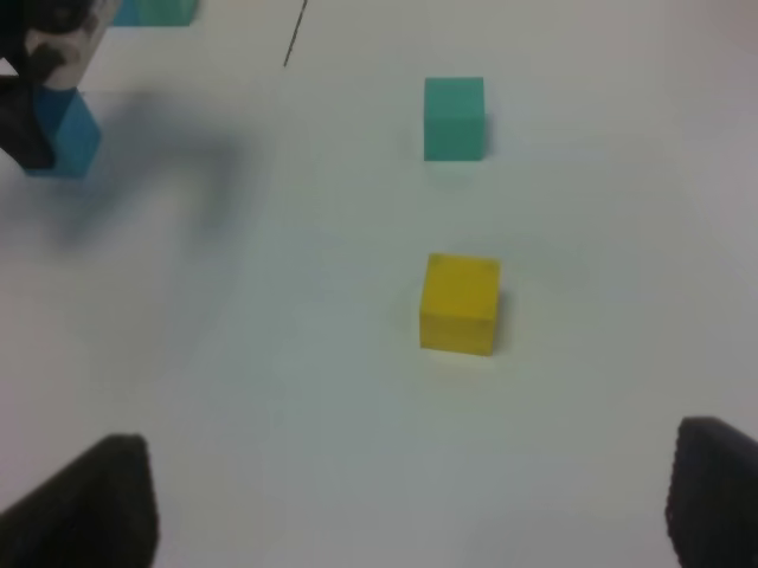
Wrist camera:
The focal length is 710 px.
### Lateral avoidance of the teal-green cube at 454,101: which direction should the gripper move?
left

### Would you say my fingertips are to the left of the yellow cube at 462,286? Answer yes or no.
yes

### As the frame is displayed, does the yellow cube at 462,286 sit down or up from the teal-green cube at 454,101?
down

